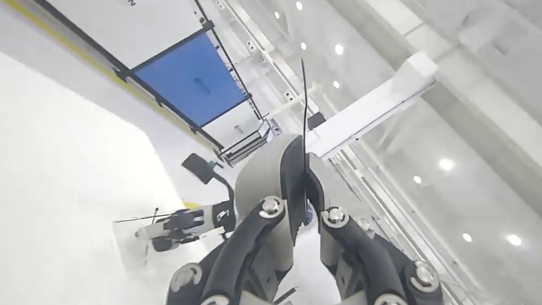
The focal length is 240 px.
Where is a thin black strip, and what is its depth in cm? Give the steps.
Position in the image: (207, 25)
Edges: (129, 72), (212, 22)
Apparent size = √((212 - 129)² + (72 - 22)²) = 97 px
Physical size ≈ 98.1 cm
Depth = focal length × physical size / apparent size = 240 × 98.1 / 97 = 242.7 cm
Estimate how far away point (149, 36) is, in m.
2.229
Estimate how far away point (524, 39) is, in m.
1.957
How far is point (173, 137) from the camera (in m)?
2.782
